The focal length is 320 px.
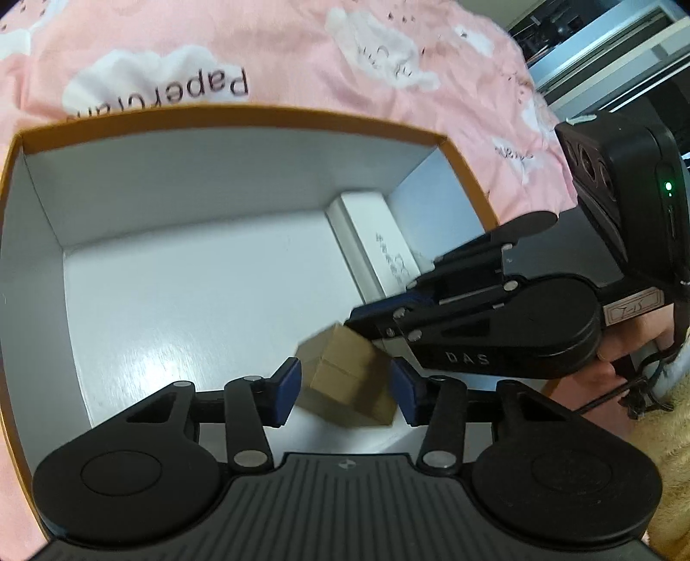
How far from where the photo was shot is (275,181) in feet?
0.709

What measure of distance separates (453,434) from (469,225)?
0.212 meters

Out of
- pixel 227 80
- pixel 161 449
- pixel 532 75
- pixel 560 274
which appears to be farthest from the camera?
pixel 532 75

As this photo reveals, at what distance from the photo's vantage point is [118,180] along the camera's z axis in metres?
0.138

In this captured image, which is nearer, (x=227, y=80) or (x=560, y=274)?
(x=560, y=274)

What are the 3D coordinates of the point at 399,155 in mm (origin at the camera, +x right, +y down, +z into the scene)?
(44, -107, 244)

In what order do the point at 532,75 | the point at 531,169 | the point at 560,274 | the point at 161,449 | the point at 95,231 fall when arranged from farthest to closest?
1. the point at 532,75
2. the point at 531,169
3. the point at 95,231
4. the point at 560,274
5. the point at 161,449

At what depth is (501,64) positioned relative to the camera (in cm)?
66.5

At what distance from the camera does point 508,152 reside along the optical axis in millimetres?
424

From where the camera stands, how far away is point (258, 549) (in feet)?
0.118

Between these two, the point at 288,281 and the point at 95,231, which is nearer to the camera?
the point at 95,231

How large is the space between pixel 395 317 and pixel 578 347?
97mm

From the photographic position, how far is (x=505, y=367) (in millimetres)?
113

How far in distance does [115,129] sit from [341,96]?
21.6 cm

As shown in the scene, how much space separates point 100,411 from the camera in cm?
14.5

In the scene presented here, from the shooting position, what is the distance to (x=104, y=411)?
0.147 meters

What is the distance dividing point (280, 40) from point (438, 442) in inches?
12.41

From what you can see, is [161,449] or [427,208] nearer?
[161,449]

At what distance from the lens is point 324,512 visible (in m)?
0.046

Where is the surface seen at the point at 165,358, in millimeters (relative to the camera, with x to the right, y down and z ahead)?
(-117, 47, 182)

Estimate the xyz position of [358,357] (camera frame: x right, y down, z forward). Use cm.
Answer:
(0.7, 3.9, 17.4)

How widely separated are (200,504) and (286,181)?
213mm

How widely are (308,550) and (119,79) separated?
29.8 cm
